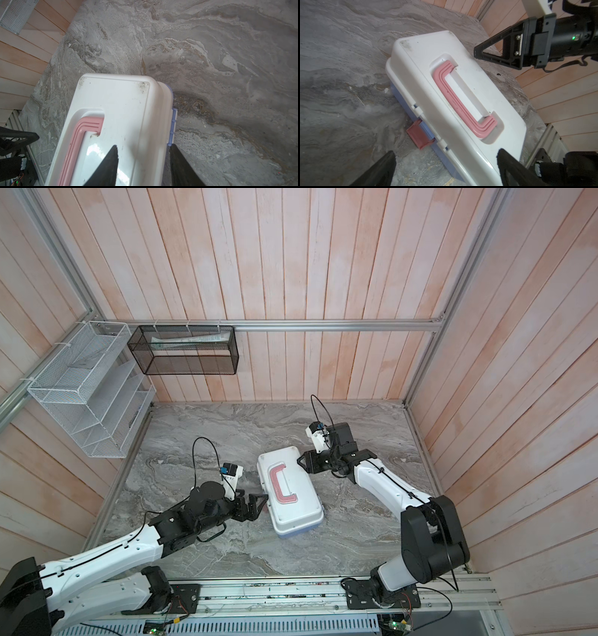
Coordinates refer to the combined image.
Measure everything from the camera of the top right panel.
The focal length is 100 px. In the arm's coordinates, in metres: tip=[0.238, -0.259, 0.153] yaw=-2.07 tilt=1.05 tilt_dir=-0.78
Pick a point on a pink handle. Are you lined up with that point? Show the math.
Pink handle: pixel (455, 103)
Going straight down, the gripper lands at: (413, 159)
Offset right in the image ≈ 0.027 m
Offset up in the image ≈ 0.065 m
Image right, in the arm's axes = (cos(yaw), sin(yaw)) = (cos(-2.07), sin(-2.07)) = (-0.479, -0.878)
Image up, in the arm's axes = (-sin(yaw), cos(yaw)) = (0.878, -0.479)
Move = offset right × image right + offset up × image up = 0.027 × (-0.479, -0.878) + 0.065 × (0.878, -0.479) = (0.044, -0.055) m
New position = tip + move = (0.238, -0.259) + (0.044, -0.055) = (0.282, -0.314) m
Distance to move = √(0.044² + (-0.055)²) = 0.070 m
Lined up (within 0.02 m)? 0.070 ≥ 0.02, so no
